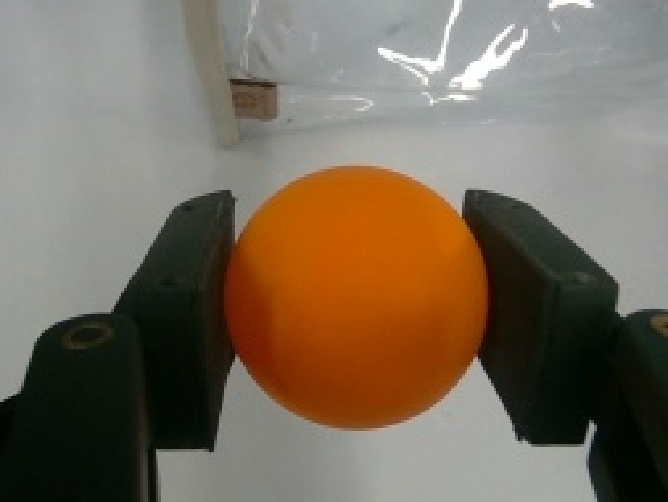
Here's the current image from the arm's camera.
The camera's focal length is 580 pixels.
1. Would you say the orange ball @ (355, 297) lies more than 100 mm from where the camera is? Yes or no?
no
2. the depth at the point at (463, 239)?
around 91 mm
3. For this image, is the point at (262, 294) less than 40 mm away from the camera? Yes or no?
no
4. What's the range from the camera to the point at (658, 46)?
around 256 mm
